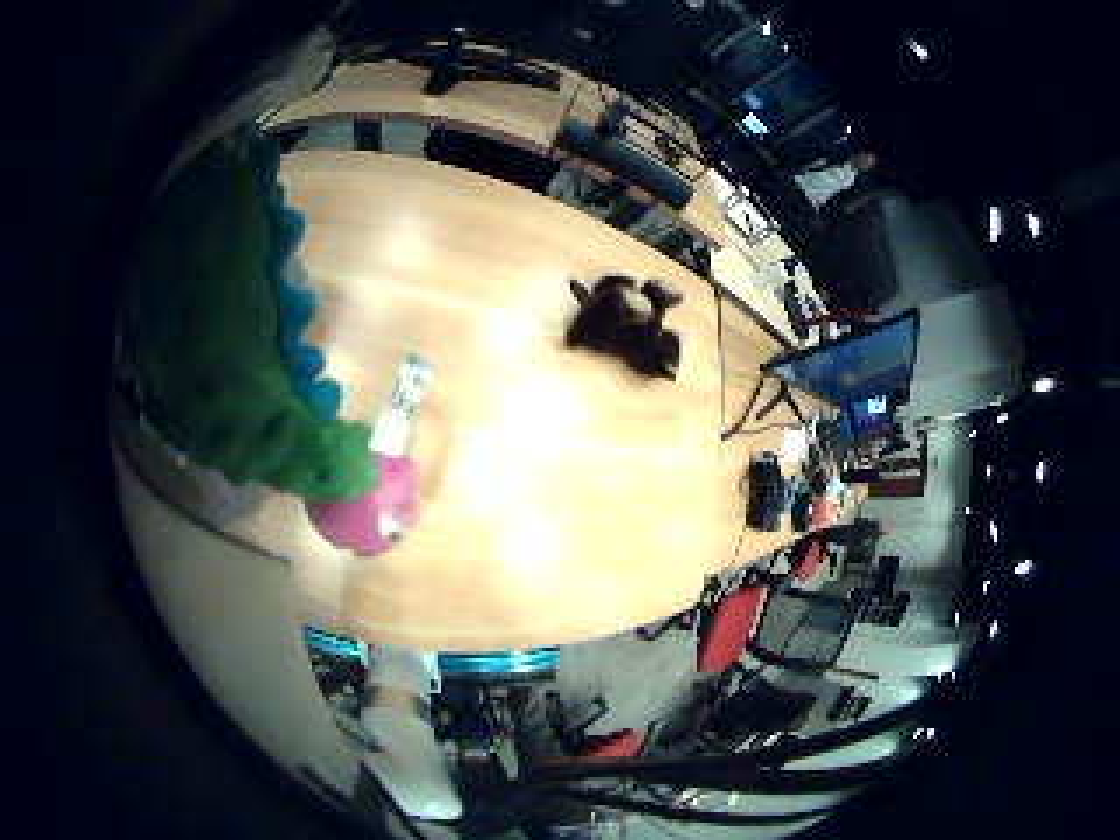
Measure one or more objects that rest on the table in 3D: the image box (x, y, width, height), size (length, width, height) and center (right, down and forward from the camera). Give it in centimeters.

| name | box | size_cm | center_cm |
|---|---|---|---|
| dark brown plush toy | [567, 276, 115, 102] | [18.6, 7.6, 13.7] | [9.4, -12.8, 34.2] |

